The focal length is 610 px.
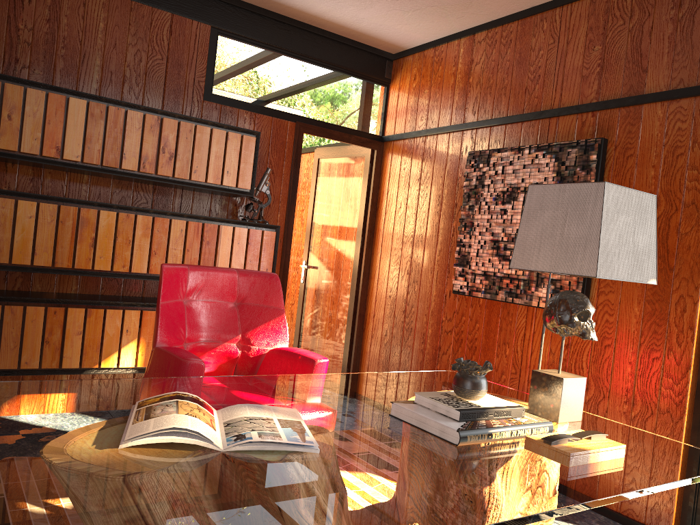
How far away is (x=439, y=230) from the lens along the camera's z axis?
12.9ft

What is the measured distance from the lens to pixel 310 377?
6.97ft

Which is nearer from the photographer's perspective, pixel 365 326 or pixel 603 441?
pixel 603 441

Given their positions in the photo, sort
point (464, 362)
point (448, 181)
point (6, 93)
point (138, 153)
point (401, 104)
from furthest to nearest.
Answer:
point (401, 104), point (448, 181), point (138, 153), point (6, 93), point (464, 362)

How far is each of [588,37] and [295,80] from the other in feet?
6.12

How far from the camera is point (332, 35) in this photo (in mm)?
4168

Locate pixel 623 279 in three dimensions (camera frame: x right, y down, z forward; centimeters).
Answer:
(80, 5, 177)

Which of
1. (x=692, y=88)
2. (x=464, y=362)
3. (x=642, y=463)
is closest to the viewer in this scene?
(x=642, y=463)

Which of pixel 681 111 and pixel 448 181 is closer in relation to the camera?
pixel 681 111

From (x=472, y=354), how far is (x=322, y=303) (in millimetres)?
1545

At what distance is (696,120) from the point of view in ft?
8.64

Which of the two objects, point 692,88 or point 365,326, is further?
point 365,326

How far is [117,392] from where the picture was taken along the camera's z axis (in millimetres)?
1664

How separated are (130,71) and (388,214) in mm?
1939

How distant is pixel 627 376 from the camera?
110 inches

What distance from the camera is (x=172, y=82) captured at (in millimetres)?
3609

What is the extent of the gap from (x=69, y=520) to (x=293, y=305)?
14.8 feet

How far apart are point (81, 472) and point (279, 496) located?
0.36m

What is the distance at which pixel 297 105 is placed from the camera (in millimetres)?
4108

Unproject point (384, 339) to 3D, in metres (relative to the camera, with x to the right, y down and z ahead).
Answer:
(0.25, 0.55, 4.31)

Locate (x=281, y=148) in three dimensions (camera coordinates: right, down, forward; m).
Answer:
(-0.46, -0.76, 4.04)

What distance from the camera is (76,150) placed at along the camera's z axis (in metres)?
3.05

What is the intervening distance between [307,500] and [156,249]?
2481 millimetres
